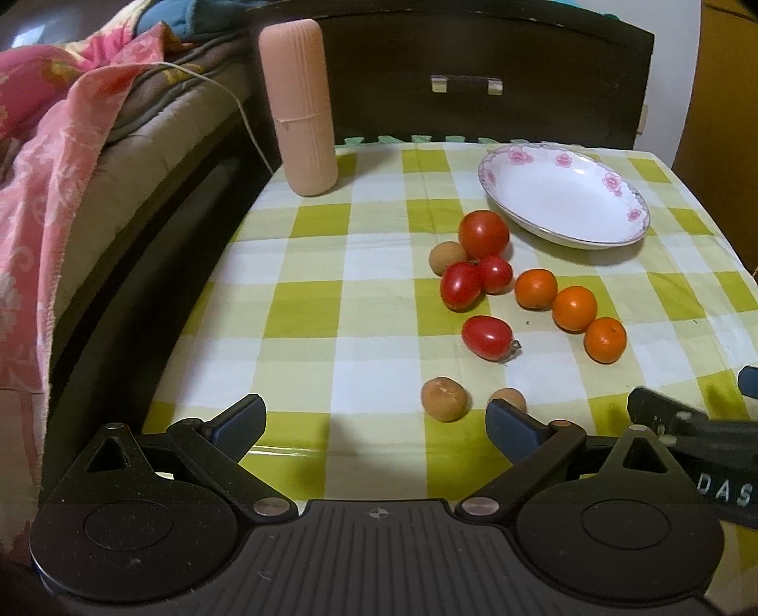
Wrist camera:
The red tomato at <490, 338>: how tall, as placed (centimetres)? 2.1 centimeters
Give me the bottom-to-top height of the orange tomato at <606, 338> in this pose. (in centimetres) 2.4 centimeters
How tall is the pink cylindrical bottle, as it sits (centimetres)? 18.2 centimeters
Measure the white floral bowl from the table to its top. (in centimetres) 3.6 centimeters
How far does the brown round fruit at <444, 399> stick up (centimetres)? 2.1 centimeters
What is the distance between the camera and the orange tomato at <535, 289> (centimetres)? 23.5 centimeters
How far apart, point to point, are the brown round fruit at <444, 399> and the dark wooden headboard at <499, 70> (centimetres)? 41.7 centimeters
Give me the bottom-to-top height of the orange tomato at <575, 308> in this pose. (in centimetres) 2.7 centimeters
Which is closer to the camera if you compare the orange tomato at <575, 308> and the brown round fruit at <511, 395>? The brown round fruit
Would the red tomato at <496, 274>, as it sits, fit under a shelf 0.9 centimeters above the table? No
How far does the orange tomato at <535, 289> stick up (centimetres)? 2.8 centimeters
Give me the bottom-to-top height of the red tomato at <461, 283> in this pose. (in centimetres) 2.6 centimeters
